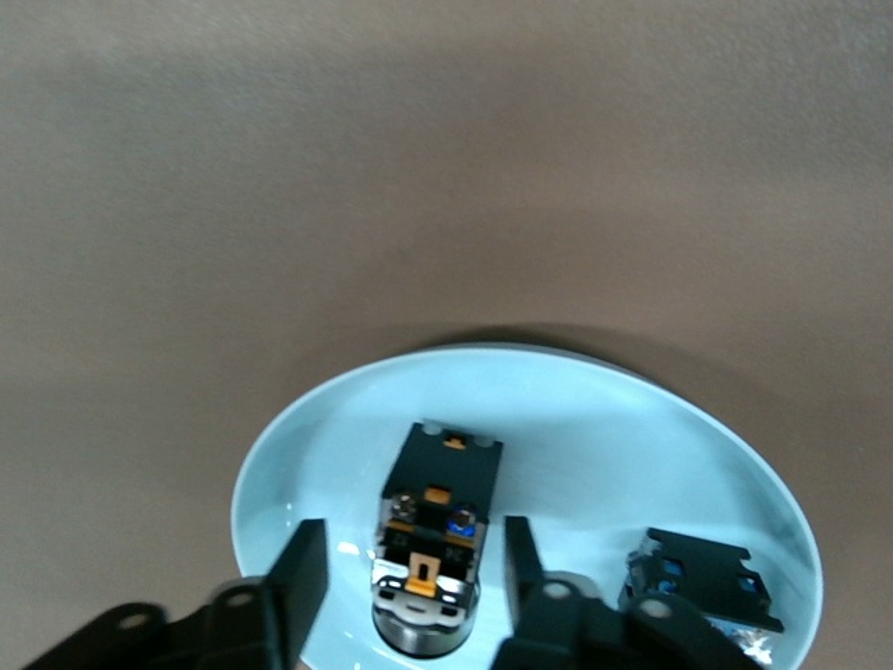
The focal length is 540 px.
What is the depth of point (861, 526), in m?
0.156
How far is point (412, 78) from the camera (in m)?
0.125
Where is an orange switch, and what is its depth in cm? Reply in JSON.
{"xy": [434, 546], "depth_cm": 13.8}
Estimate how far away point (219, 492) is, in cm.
20.1
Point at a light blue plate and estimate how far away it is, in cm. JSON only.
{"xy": [586, 434], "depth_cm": 15.4}
